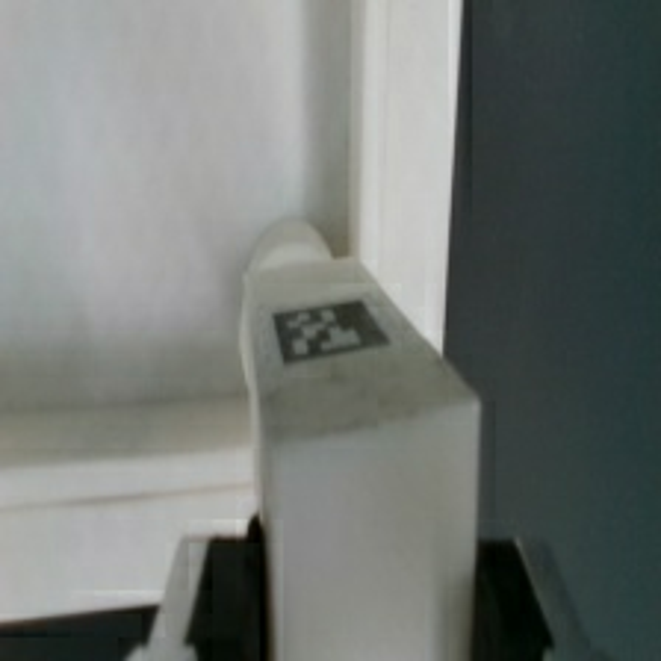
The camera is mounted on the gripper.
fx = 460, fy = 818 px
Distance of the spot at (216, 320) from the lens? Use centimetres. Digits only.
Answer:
16.1
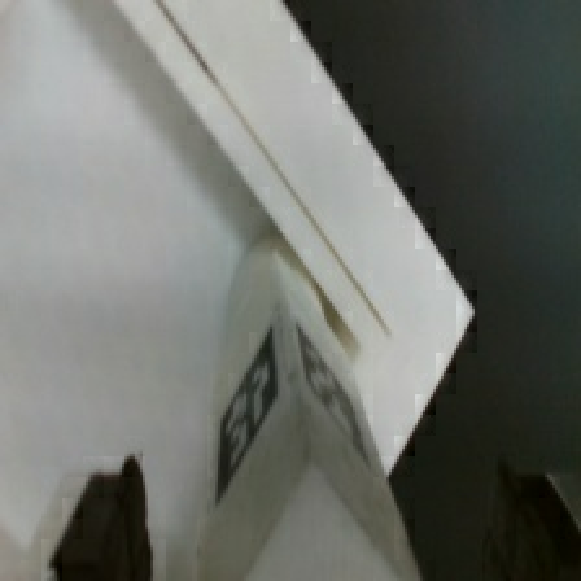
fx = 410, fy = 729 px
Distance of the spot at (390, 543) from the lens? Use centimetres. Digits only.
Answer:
7.5
